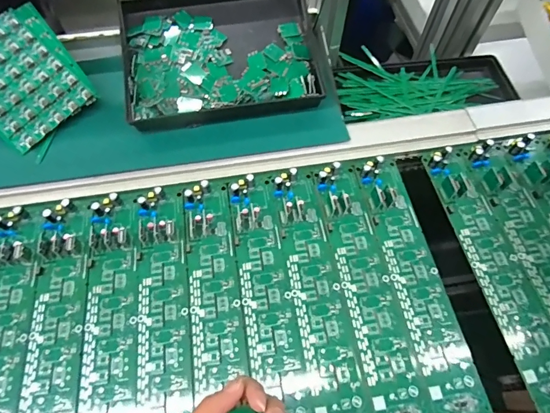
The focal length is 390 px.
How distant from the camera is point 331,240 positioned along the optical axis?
40.6 centimetres

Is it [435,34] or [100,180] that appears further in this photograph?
[435,34]

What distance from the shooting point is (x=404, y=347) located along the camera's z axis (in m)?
0.363

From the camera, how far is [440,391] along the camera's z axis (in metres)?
0.349

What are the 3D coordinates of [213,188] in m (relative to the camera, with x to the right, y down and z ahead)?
(-0.068, -0.020, 0.429)

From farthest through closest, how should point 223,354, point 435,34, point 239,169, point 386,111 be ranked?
1. point 435,34
2. point 386,111
3. point 239,169
4. point 223,354

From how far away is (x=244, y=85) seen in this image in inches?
17.69

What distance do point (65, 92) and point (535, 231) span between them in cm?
53.6

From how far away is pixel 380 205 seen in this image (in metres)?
0.422

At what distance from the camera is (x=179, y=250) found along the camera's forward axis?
39.7cm

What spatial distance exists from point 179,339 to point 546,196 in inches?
15.84

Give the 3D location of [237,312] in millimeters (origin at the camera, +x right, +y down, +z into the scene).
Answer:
(-35, 96, 373)

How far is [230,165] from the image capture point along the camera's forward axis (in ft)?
1.439

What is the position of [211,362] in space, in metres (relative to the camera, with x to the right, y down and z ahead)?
(-0.056, 0.134, 0.354)

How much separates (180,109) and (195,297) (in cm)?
20.8

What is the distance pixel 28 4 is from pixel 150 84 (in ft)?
0.634

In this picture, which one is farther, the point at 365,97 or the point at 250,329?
the point at 365,97

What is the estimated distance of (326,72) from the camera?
1.526ft

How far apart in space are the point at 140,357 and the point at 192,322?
0.167 feet

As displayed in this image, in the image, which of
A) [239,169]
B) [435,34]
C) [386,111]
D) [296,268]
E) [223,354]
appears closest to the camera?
[223,354]

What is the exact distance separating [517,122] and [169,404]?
471mm

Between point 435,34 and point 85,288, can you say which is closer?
point 85,288

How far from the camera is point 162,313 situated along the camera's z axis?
1.219ft
